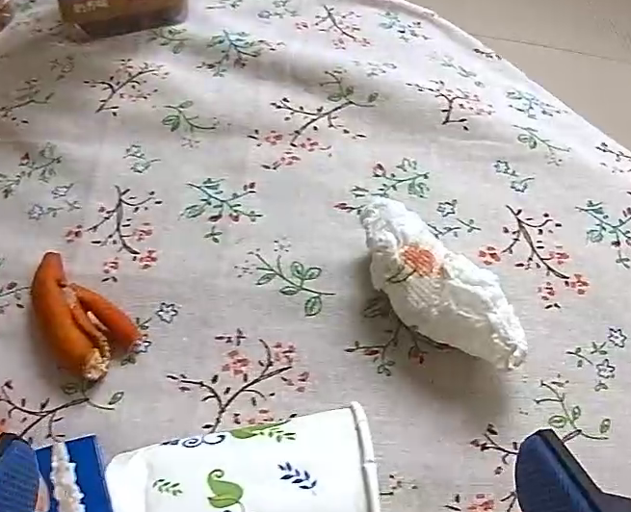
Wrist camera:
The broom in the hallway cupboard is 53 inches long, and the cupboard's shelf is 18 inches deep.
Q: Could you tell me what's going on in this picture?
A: A gripper's camera looks down at a table with a flower-patterned cloth, on which lie a forked orange carrot, a crumpled white tissue, a paper cup on its side and a few other items.
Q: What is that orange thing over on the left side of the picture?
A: A forked carrot
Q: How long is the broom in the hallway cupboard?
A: The broom is 53 inches long.
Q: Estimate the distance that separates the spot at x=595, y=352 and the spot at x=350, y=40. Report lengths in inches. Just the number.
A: 9.8
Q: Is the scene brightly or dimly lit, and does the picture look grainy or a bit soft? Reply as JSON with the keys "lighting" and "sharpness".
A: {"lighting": "bright", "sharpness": "a bit soft"}
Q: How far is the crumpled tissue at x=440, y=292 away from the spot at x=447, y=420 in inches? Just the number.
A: 2.0
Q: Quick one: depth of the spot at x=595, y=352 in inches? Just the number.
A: 9.3
